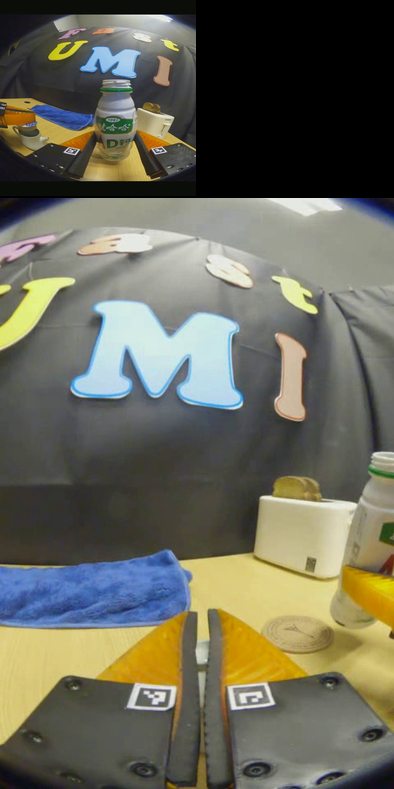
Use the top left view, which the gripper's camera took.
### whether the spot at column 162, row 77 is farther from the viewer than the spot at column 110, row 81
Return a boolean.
true

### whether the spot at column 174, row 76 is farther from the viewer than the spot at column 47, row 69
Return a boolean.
false

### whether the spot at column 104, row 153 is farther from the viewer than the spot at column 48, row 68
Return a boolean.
false

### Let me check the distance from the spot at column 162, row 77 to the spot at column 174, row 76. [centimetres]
14.8 centimetres

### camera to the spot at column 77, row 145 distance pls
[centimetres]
8.8 centimetres

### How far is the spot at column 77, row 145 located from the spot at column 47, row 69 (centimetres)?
75.8 centimetres

